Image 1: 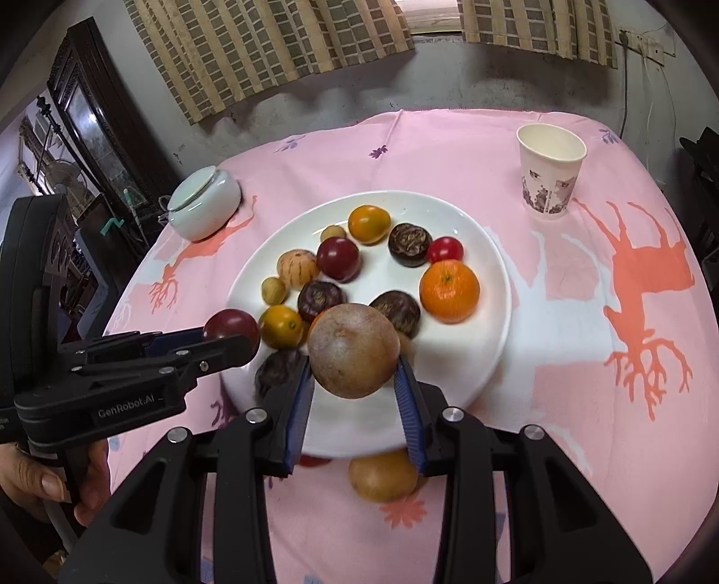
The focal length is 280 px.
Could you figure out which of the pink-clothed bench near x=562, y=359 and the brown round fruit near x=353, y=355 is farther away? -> pink-clothed bench
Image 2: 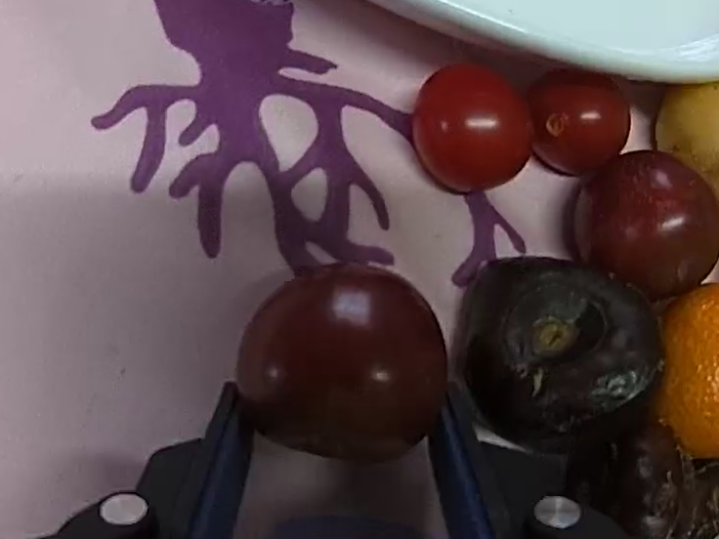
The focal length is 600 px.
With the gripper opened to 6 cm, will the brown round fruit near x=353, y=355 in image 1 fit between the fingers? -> Yes.
